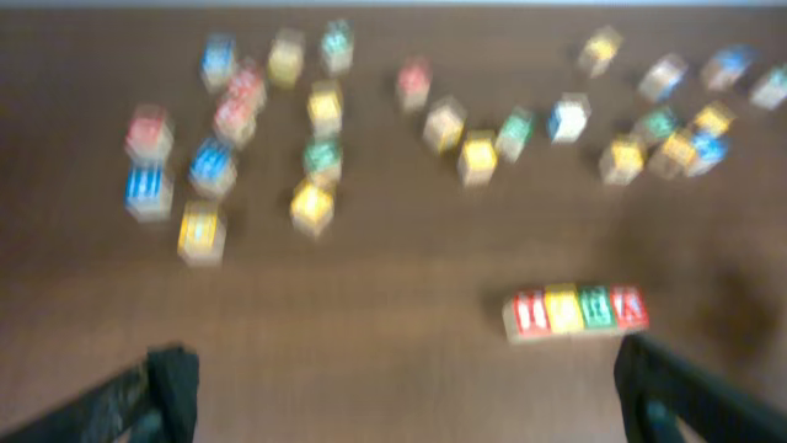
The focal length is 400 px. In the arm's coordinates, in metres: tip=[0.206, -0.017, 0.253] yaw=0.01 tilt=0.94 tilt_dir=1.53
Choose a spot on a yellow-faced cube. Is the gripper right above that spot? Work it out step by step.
Yellow-faced cube: at (310, 208)
Where the gripper would land: (368, 411)
Error right in the image: about -0.062 m
Error up in the image: about 0.174 m
Image right, in the arm's axes = (cos(yaw), sin(yaw)) = (cos(0.01), sin(0.01)) = (1.000, 0.010)
Image up, in the arm's axes = (-sin(yaw), cos(yaw)) = (-0.010, 1.000)
Move = error right * image right + error up * image up = -0.062 * (1.000, 0.010) + 0.174 * (-0.010, 1.000) = (-0.064, 0.173) m
New position = tip + move = (0.206, -0.017) + (-0.064, 0.173) = (0.142, 0.156) m
Distance to move = sqrt((-0.064)^2 + 0.173^2) = 0.184 m
Lined up (within 0.02 m)? 0.184 >= 0.02, so no
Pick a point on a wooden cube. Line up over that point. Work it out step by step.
Wooden cube: at (446, 116)
Where the gripper would land: (368, 411)
Error right in the image: about 0.077 m
Error up in the image: about 0.301 m
Image right, in the arm's axes = (cos(yaw), sin(yaw)) = (cos(0.01), sin(0.01)) = (1.000, 0.010)
Image up, in the arm's axes = (-sin(yaw), cos(yaw)) = (-0.010, 1.000)
Move = error right * image right + error up * image up = 0.077 * (1.000, 0.010) + 0.301 * (-0.010, 1.000) = (0.074, 0.302) m
New position = tip + move = (0.206, -0.017) + (0.074, 0.302) = (0.280, 0.285) m
Distance to move = sqrt(0.074^2 + 0.302^2) = 0.311 m
Lined up already (within 0.02 m)? 0.311 >= 0.02, so no
